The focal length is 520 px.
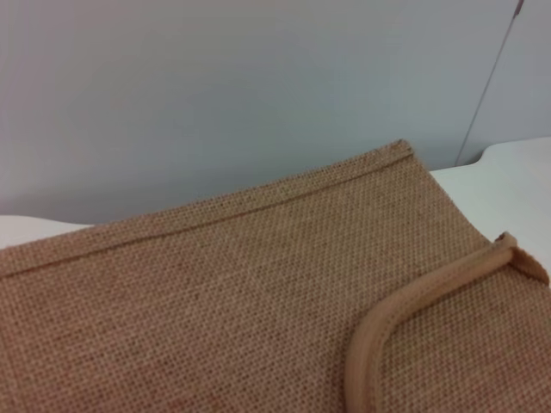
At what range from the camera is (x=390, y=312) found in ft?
0.766

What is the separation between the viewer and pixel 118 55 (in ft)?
0.893

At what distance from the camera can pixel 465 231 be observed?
0.921ft

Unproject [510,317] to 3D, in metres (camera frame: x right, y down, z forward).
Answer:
(0.115, 0.052, 0.252)

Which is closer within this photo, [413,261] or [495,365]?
[495,365]

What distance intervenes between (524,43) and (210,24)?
0.891 feet

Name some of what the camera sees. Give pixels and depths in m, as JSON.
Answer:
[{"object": "handle", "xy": [405, 302], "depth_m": 0.239}]

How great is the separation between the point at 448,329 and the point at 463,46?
239 mm

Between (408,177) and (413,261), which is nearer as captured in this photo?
(413,261)

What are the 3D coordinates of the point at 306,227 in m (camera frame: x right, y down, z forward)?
(0.018, 0.009, 0.255)

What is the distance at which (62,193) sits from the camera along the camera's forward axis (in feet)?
0.996

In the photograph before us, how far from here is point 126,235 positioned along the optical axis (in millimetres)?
226

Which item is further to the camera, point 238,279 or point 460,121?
point 460,121

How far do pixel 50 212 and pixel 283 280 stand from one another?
0.509 ft

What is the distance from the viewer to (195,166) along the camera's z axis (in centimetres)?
33.7

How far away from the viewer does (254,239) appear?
0.243 m

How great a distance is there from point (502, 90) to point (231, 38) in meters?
0.258

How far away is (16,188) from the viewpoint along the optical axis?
29.0cm
